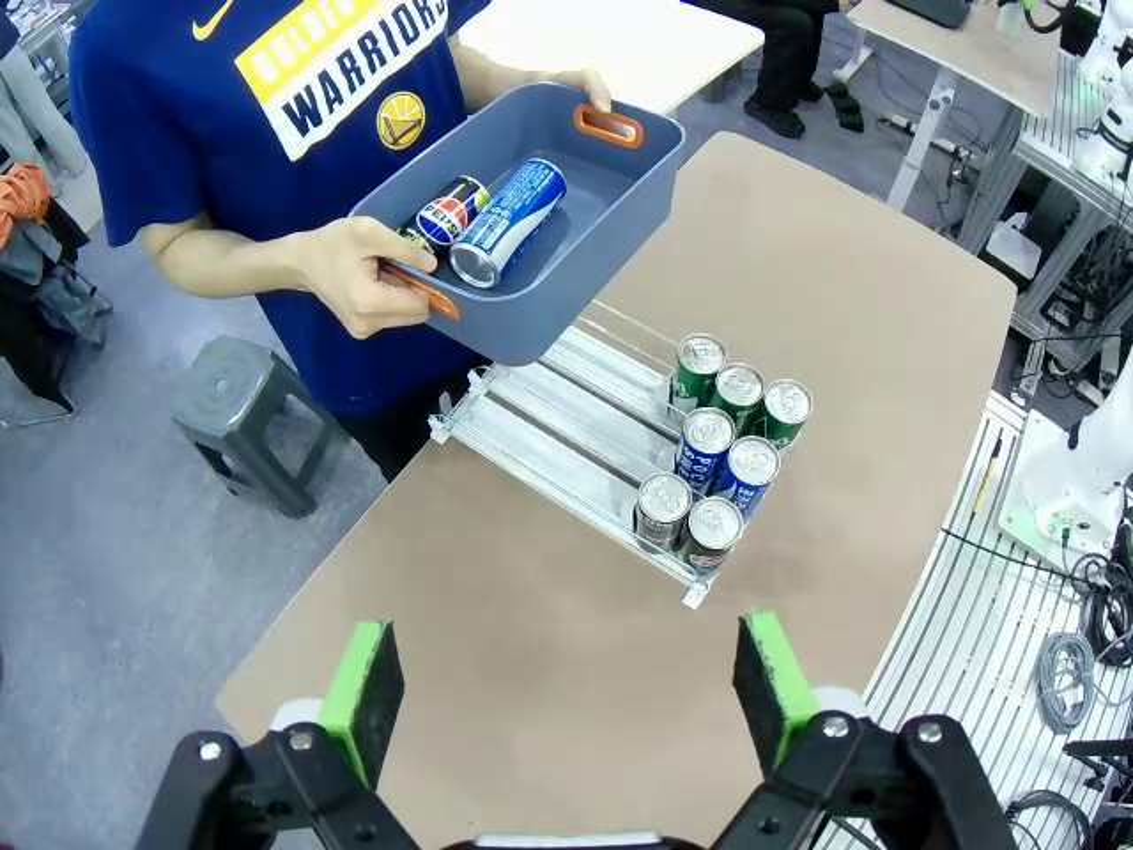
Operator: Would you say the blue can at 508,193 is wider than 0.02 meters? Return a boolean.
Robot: true
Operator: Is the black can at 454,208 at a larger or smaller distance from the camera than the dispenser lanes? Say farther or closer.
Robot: closer
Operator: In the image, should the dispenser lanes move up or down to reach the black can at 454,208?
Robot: up
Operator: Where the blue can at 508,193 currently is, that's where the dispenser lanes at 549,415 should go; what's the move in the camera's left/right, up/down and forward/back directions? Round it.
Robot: left by 0.03 meters, then up by 0.19 meters, then back by 0.24 meters
